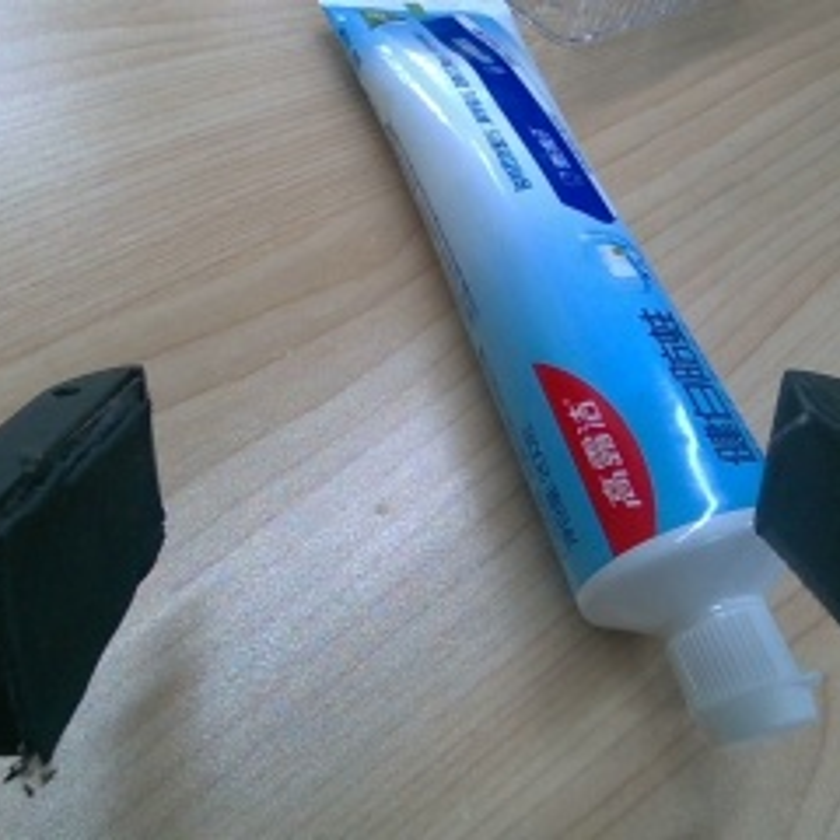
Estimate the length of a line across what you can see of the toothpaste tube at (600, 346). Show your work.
True size ≈ 3.5 cm
Edge pixels: (495, 392), (678, 313)
Size in pixels = √((678 - 495)² + (392 - 313)²) = 199 px
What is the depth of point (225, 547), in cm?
13.4
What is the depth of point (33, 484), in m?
0.07
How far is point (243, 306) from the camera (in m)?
0.16
